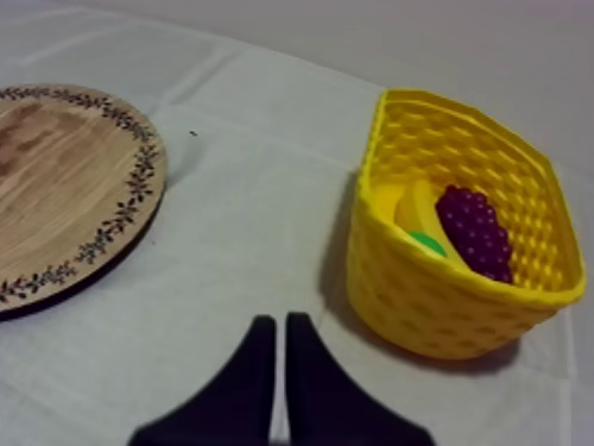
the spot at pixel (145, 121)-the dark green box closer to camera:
can't see any dark green box
the board distance from lens:
0.341 m
the spot at pixel (317, 64) compared to the spot at pixel (46, 175), nearer:
the spot at pixel (46, 175)
